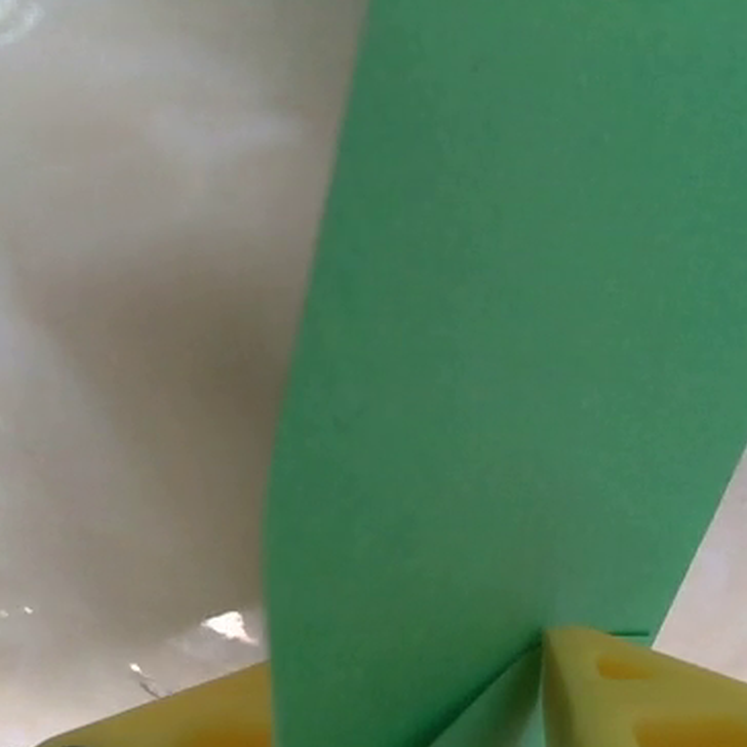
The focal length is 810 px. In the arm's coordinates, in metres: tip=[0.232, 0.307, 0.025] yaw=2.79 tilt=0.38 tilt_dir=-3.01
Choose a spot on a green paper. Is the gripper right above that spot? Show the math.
Green paper: pixel (635, 68)
Going straight down, the gripper lands at: (474, 664)
Offset right in the image ~ 0.026 m
Offset up in the image ~ 0.066 m
Image right, in the arm's axes = (cos(yaw), sin(yaw)) = (cos(2.79), sin(2.79)) = (-0.939, 0.344)
Image up, in the arm's axes = (-sin(yaw), cos(yaw)) = (-0.344, -0.939)
Move = offset right * image right + offset up * image up = 0.026 * (-0.939, 0.344) + 0.066 * (-0.344, -0.939) = (-0.047, -0.053) m
New position = tip + move = (0.232, 0.307) + (-0.047, -0.053) = (0.185, 0.254) m
Length of the move = sqrt((-0.047)**2 + (-0.053)**2) = 0.071 m
Lined up (within 0.02 m)? 0.071 >= 0.02, so no
